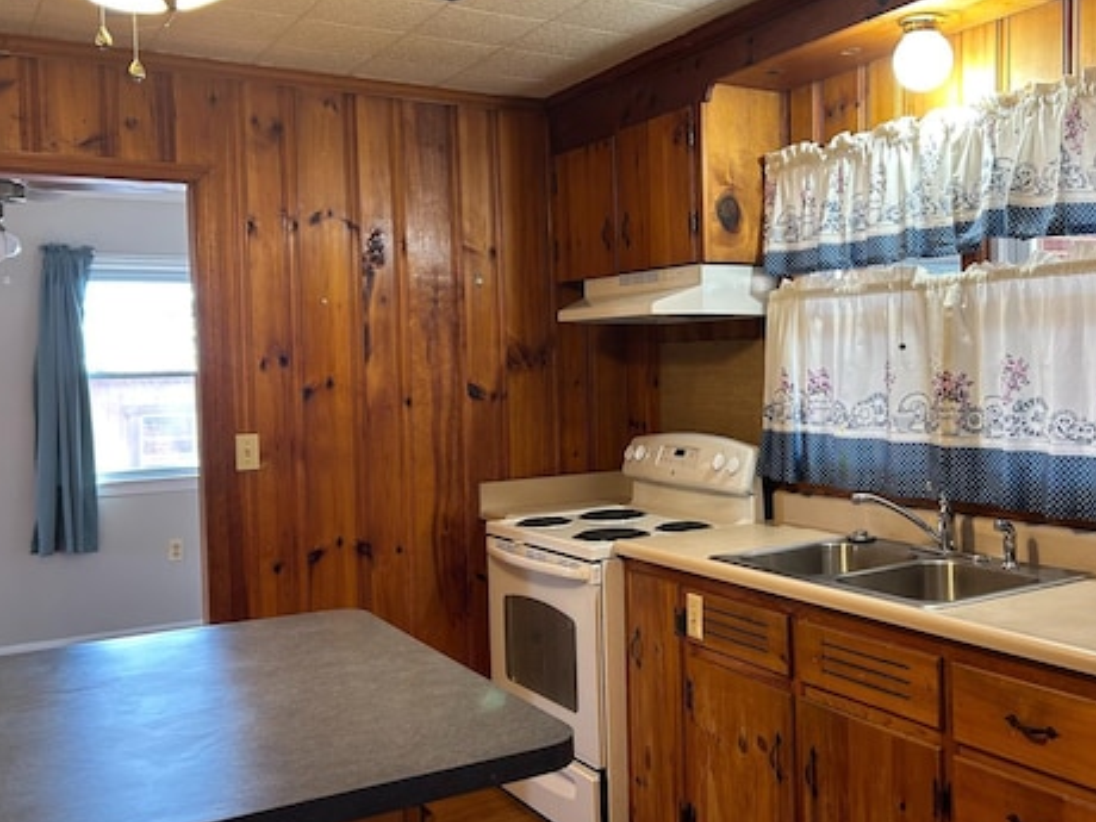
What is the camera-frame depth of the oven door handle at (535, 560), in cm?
335.0
